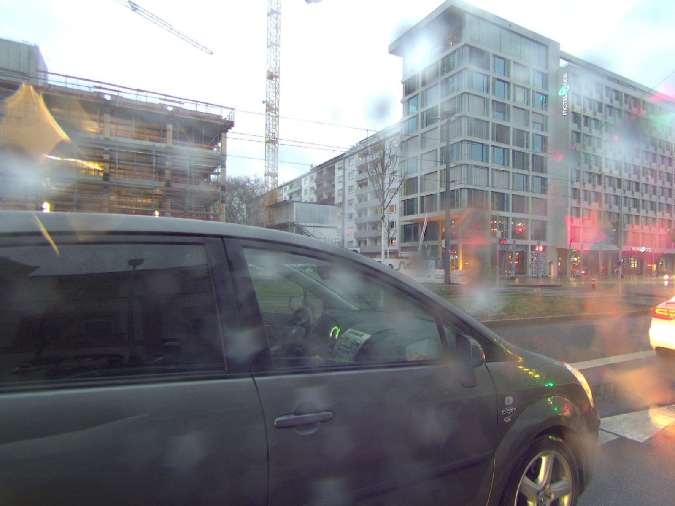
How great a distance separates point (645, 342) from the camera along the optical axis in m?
5.60

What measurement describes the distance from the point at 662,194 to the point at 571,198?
28.6 metres

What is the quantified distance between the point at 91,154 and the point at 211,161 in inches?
468

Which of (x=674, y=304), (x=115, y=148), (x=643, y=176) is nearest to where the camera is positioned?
(x=674, y=304)

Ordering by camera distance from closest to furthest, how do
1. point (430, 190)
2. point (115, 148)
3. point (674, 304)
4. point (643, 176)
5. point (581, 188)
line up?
point (674, 304) < point (115, 148) < point (430, 190) < point (581, 188) < point (643, 176)

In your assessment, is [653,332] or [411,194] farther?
[411,194]

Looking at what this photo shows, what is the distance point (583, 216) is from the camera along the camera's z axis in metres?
64.2

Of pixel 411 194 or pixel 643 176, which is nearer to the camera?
pixel 411 194

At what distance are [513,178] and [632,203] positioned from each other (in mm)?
29437

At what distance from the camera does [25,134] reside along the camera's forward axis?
37.1 meters

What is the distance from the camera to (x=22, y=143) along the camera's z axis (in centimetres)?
3686

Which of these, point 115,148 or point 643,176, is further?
point 643,176

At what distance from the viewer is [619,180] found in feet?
226

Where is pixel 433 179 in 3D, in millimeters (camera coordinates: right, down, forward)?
(13993, -10184, 59849)

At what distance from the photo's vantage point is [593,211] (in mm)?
66398

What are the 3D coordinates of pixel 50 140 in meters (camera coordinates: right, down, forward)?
(-26.68, -10.09, 39.68)

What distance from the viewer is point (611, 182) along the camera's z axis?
6789cm

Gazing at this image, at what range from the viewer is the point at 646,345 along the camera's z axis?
17.9ft

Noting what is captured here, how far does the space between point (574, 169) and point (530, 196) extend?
9580 mm

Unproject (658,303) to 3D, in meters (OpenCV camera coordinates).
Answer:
(4.39, 0.66, 5.53)

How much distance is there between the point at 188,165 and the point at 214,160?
5522 mm

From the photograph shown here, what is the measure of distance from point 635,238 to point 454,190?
40.0m

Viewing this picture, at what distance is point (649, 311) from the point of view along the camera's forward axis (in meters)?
5.55
